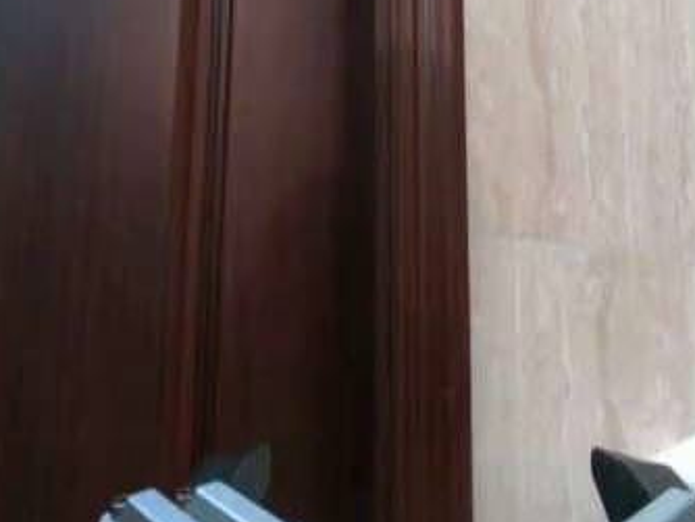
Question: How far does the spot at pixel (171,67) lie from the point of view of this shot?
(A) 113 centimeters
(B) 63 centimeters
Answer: (B) 63 centimeters

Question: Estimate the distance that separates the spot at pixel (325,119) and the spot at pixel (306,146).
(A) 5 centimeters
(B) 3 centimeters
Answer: (B) 3 centimeters

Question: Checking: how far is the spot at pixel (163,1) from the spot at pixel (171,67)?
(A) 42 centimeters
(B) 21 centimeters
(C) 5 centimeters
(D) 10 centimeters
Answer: (C) 5 centimeters

